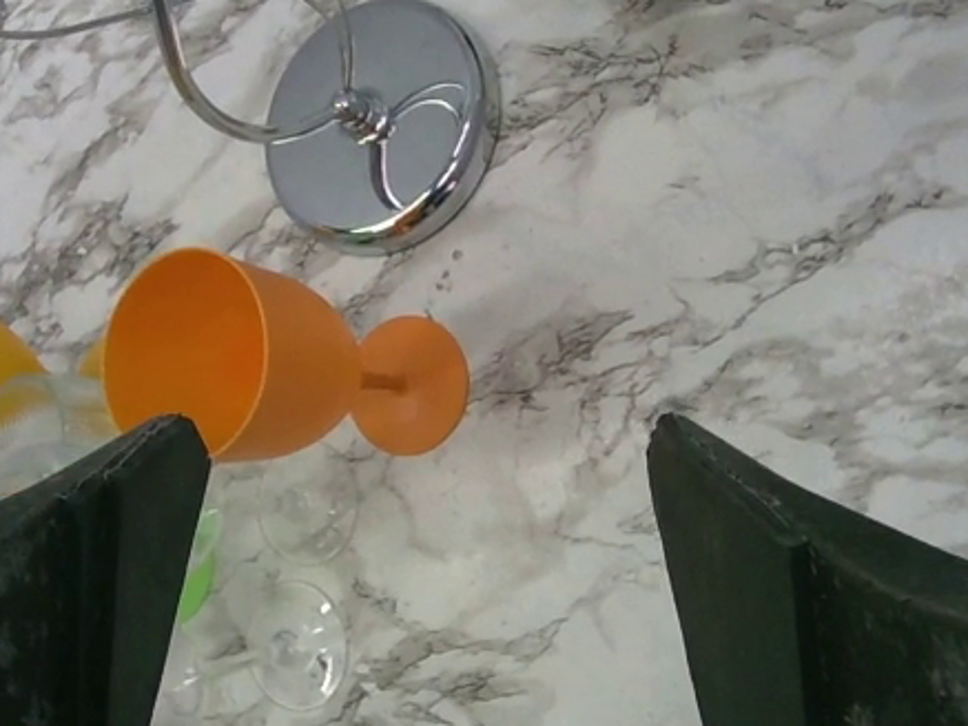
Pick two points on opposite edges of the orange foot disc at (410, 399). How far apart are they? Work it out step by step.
True size ≈ 7.4 cm
Edge pixels: (402, 455), (422, 317)
Apparent size = √((422 − 402)² + (455 − 317)²) = 139 px
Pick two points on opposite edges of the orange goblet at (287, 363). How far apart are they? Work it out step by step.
True size ≈ 6.9 cm
Edge pixels: (258, 458), (311, 289)
Apparent size = √((311 − 258)² + (458 − 289)²) = 177 px
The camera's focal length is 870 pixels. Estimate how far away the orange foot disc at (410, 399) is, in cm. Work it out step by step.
Distance = focal length × true size ÷ apparent size = 870 × 7.4 ÷ 139 = 46.3 cm
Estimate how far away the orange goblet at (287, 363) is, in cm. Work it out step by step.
Distance = focal length × true size ÷ apparent size = 870 × 6.9 ÷ 177 = 33.9 cm
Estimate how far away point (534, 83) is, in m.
0.458
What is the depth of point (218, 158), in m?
0.558
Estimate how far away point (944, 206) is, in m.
0.360
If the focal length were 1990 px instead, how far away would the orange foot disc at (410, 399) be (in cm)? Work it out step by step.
Distance = focal length × true size ÷ apparent size = 1990 × 7.4 ÷ 139 = 105.9 cm
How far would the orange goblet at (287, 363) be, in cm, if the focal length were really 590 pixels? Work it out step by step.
Distance = focal length × true size ÷ apparent size = 590 × 6.9 ÷ 177 = 23.0 cm
